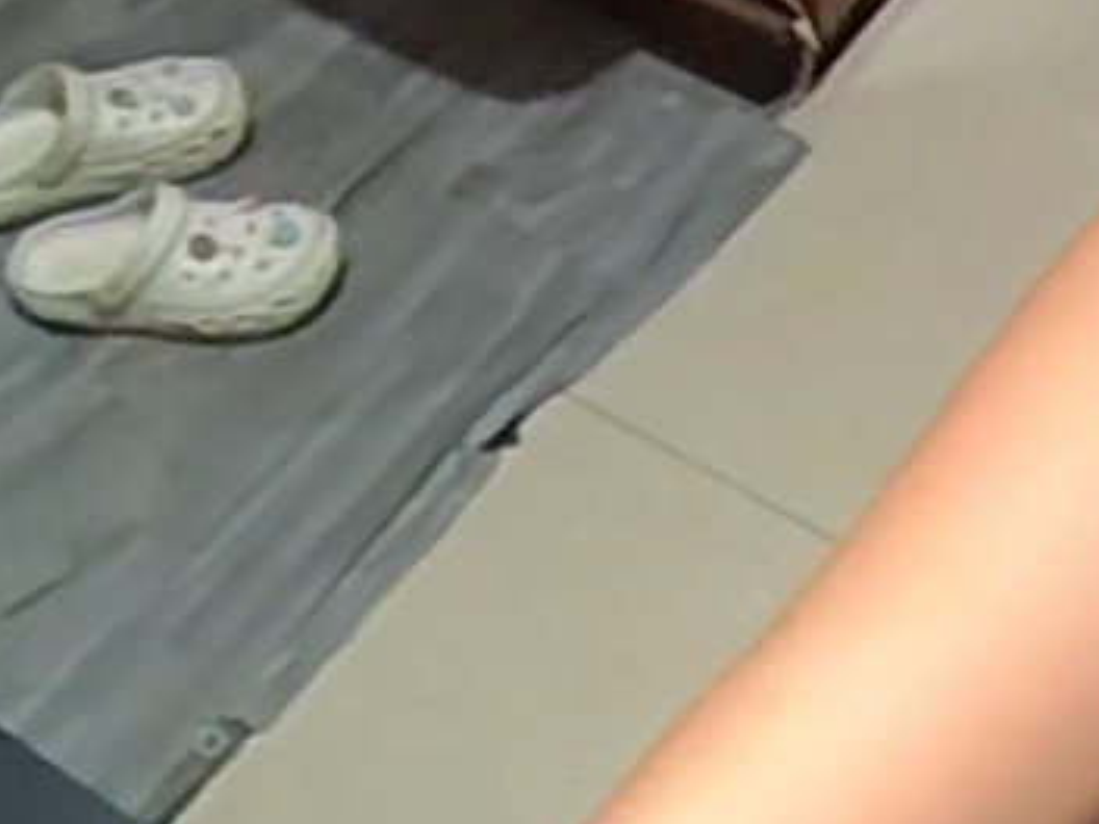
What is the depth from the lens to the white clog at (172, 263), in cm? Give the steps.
Edge pixels: (9, 250), (340, 279)
Real size across the line of sight ≈ 25.3 cm
Size in the image = √((340 - 9)² + (279 - 250)²) = 332 px
Focal length ≈ 2100 px
Depth = focal length · real size / size in the image = 2100 · 25.3 / 332 = 160.0 cm
